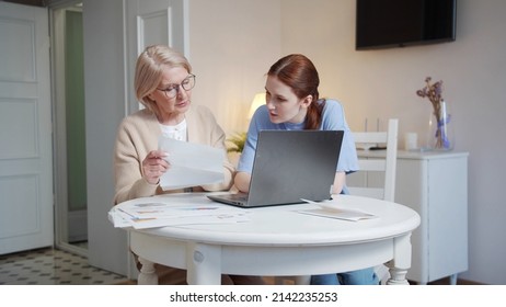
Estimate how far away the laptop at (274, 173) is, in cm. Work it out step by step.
Edges: (208, 195), (331, 195)
Real size ≈ 31.7 cm
Size in pixels = 331 - 208 = 123 px
Focal length ≈ 570 px
Depth = focal length × real size / size in pixels = 570 × 31.7 / 123 = 146.9 cm
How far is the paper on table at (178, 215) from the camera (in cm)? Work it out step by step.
Edges: (109, 218), (247, 214)
Real size ≈ 33.7 cm
Size in pixels = √((247 - 109)² + (218 - 214)²) = 138 px
Depth = focal length × real size / size in pixels = 570 × 33.7 / 138 = 139.2 cm
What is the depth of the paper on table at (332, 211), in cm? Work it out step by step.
Edges: (302, 201), (374, 215)
Real size ≈ 18.4 cm
Size in pixels = √((374 - 302)² + (215 - 201)²) = 73 px
Depth = focal length × real size / size in pixels = 570 × 18.4 / 73 = 143.7 cm
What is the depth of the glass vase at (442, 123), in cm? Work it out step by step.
Edges: (442, 100), (439, 151)
Real size ≈ 27.3 cm
Size in pixels = √((442 - 439)² + (151 - 100)²) = 51 px
Depth = focal length × real size / size in pixels = 570 × 27.3 / 51 = 305.1 cm
